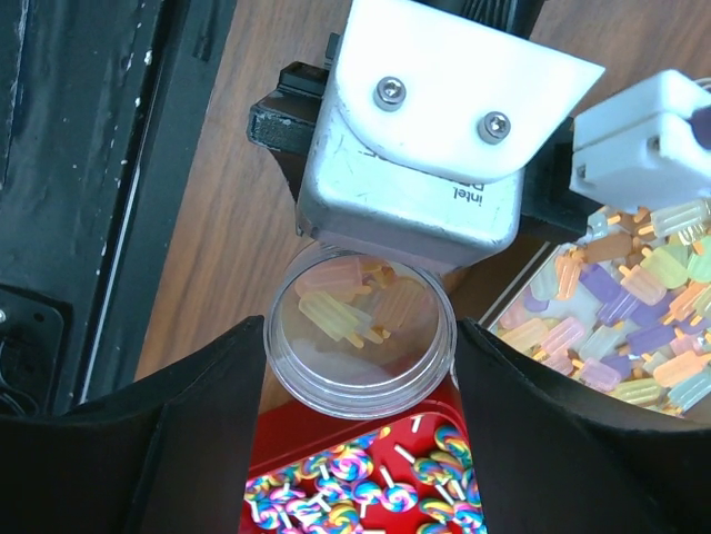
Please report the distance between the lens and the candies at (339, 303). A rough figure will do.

17 centimetres

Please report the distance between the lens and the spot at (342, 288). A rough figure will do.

17 centimetres

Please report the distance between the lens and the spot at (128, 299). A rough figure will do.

30 centimetres

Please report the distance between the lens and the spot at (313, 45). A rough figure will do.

22 centimetres

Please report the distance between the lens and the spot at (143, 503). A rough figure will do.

7 centimetres

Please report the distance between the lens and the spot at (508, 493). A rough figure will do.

9 centimetres

